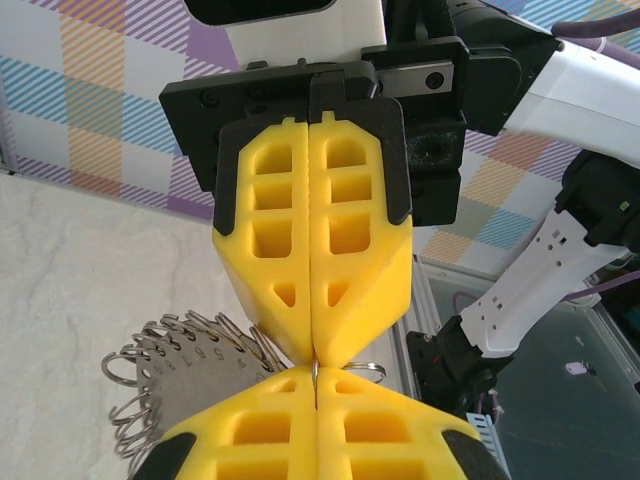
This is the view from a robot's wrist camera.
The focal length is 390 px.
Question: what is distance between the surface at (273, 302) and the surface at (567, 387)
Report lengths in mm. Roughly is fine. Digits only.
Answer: 800

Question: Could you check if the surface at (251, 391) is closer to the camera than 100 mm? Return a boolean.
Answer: True

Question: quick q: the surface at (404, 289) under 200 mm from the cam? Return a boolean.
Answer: True

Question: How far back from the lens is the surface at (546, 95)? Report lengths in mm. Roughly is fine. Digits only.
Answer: 228

